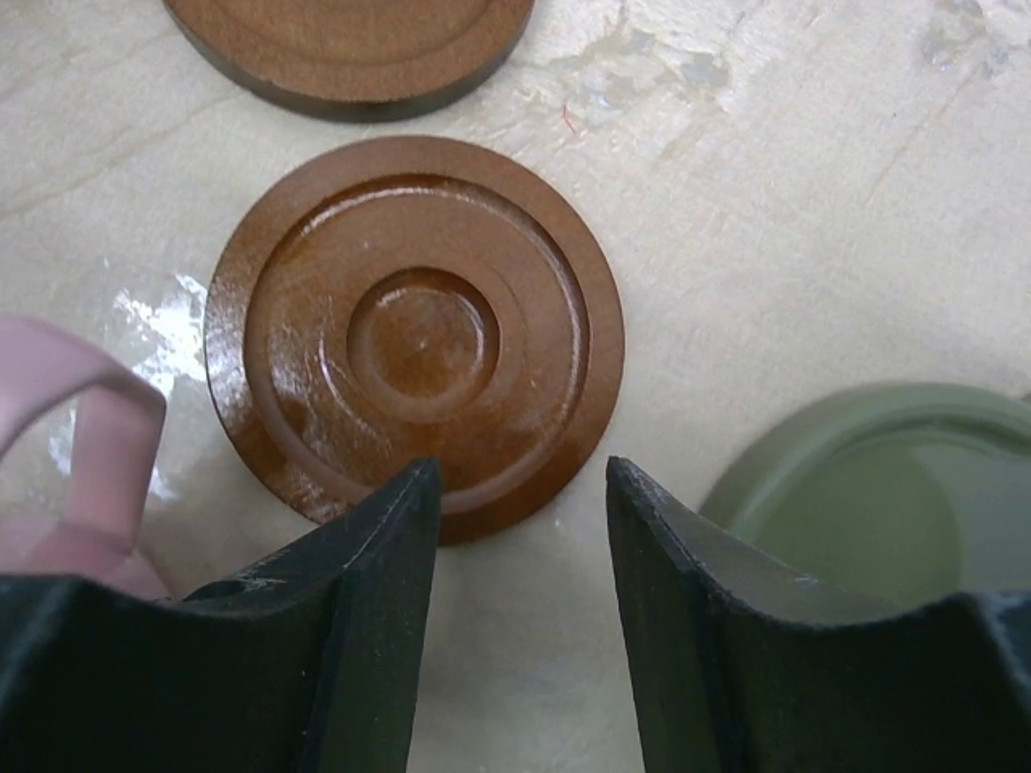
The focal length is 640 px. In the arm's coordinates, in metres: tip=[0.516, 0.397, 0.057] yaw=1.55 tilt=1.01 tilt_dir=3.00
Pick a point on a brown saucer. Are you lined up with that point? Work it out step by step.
Brown saucer: pixel (413, 301)
Spot straight below the gripper: (508, 473)
Offset right in the image: about -0.026 m
Offset up in the image: about 0.046 m
Image right, in the arm's axes = (cos(yaw), sin(yaw)) = (cos(1.55), sin(1.55)) = (0.021, 1.000)
Image up, in the arm's axes = (-sin(yaw), cos(yaw)) = (-1.000, 0.021)
Move = offset right * image right + offset up * image up = -0.026 * (0.021, 1.000) + 0.046 * (-1.000, 0.021) = (-0.047, -0.025) m
New position = tip + move = (0.516, 0.397) + (-0.047, -0.025) = (0.469, 0.372) m
Distance to move = sqrt((-0.047)^2 + (-0.025)^2) = 0.053 m
Lined up (within 0.02 m)? 0.053 >= 0.02, so no
